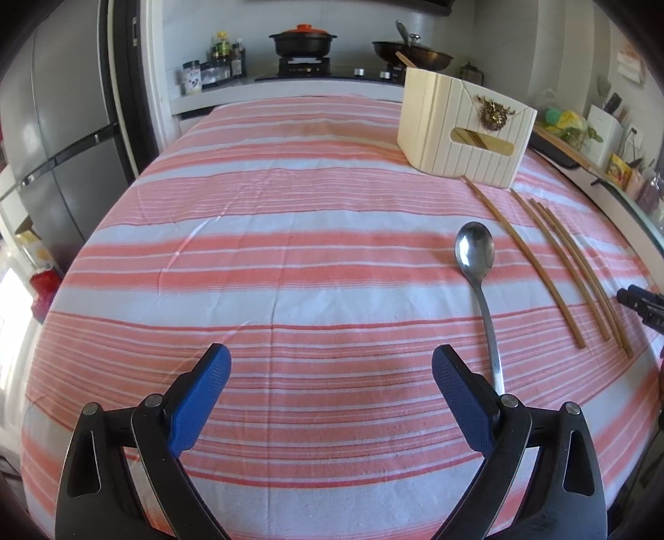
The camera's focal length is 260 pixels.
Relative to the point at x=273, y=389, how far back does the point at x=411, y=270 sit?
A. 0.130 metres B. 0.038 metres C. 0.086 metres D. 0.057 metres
D

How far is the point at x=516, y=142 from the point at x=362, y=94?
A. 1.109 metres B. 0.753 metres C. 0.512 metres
C

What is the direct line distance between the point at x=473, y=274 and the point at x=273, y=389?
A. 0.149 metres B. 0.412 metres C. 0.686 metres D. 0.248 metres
A

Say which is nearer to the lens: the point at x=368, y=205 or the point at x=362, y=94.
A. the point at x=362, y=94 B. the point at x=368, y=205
B

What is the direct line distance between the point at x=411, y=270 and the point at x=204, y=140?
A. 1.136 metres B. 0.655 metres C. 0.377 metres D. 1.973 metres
C

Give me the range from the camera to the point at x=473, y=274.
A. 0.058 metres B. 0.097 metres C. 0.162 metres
C

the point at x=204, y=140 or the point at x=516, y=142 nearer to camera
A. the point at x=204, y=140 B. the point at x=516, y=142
B

